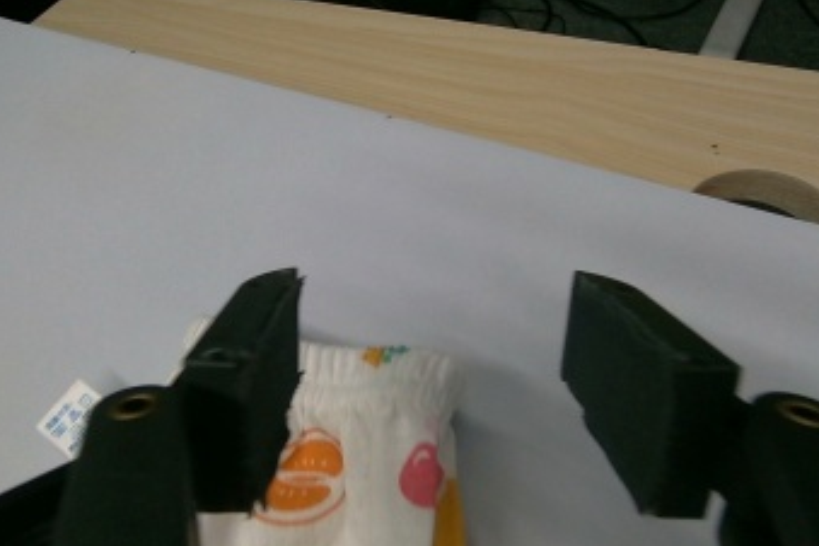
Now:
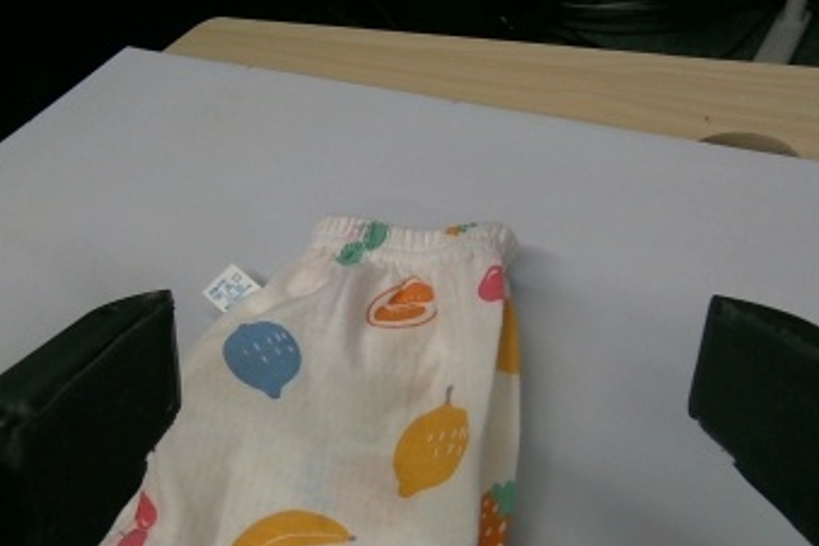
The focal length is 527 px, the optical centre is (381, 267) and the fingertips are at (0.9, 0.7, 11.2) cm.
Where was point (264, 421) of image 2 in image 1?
out of view
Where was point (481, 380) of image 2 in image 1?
out of view
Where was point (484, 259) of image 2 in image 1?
[412, 423]
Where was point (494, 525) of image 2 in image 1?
out of view
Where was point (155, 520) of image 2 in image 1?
out of view
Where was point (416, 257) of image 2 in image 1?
[322, 394]
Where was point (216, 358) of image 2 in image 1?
out of view
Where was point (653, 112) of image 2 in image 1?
[644, 133]
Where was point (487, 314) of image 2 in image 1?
[410, 528]
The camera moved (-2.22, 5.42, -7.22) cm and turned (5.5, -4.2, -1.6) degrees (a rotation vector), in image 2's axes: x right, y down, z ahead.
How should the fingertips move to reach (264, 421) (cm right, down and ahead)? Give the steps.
In image 1: out of view, so can't triangulate
Estimated depth ≈ 20.1 cm
Right of the camera = (x - centre x) · depth / focal length = (264 - 381) · 20.1 / 527 = -4.5 cm
Down from the camera = (y - centre y) · depth / focal length = (421 - 267) · 20.1 / 527 = 5.9 cm
Offset = (right, down, depth) - fingertips = (-4.5, 5.9, 20.1) - (0.9, 0.7, 11.2) = (-5.4, 5.2, 8.9) cm
Would closing now pinch that exact spot? no
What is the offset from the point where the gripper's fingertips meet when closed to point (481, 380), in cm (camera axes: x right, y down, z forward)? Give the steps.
In image 1: out of view, so can't triangulate
Estimated depth ≈ 17.3 cm
Right of the camera = (x - centre x) · depth / focal length = (481 - 381) · 17.3 / 527 = 3.3 cm
Down from the camera = (y - centre y) · depth / focal length = (380 - 267) · 17.3 / 527 = 3.7 cm
Offset = (right, down, depth) - fingertips = (3.3, 3.7, 17.3) - (0.9, 0.7, 11.2) = (2.4, 3.0, 6.1) cm
Would closing now pinch that exact spot? no
